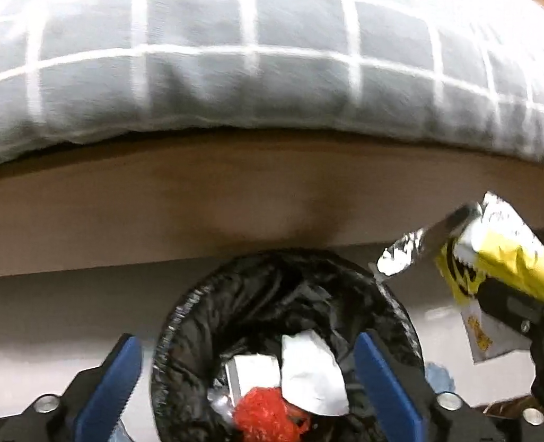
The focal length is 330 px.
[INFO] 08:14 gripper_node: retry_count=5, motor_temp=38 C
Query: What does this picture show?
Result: A gripper holds a shiny yellow, black and silver wrapper near a bin with a black liner that has some rubbish in it, beside a wooden edge topped with grey fabric.
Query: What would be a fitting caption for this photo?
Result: A robotic gripper with a piece of litter beside a lined rubbish bin.
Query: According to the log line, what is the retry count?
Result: The retry count is 5.
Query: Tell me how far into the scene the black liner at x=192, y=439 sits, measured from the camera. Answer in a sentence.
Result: Looking through the camera, the black liner at x=192, y=439 is about 0.263 meters away.
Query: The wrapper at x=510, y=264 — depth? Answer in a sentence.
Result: The distance from the camera to the wrapper at x=510, y=264 is 0.123 meters.
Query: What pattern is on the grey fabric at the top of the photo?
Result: It has a grid of thin white lines.
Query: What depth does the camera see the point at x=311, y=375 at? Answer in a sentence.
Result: The range from the camera to the point at x=311, y=375 is 0.410 meters.
